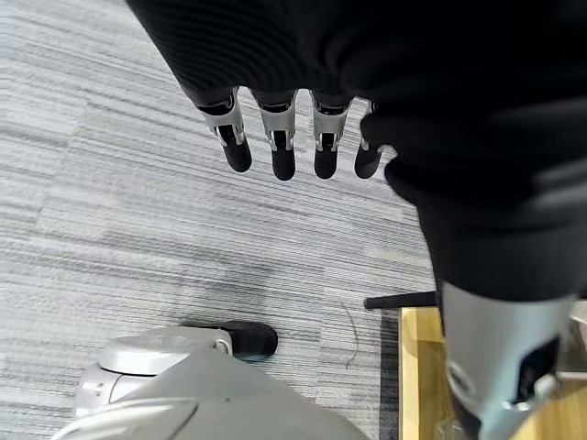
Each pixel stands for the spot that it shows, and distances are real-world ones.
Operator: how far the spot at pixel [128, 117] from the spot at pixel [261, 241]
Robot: Approximately 39.4 centimetres.
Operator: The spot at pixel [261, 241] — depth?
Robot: Approximately 64.8 centimetres.
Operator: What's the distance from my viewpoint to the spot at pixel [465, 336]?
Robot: Approximately 7.0 centimetres.
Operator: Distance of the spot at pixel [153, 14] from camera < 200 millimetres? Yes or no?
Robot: Yes.
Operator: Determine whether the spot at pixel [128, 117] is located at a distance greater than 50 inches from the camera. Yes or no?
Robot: No.
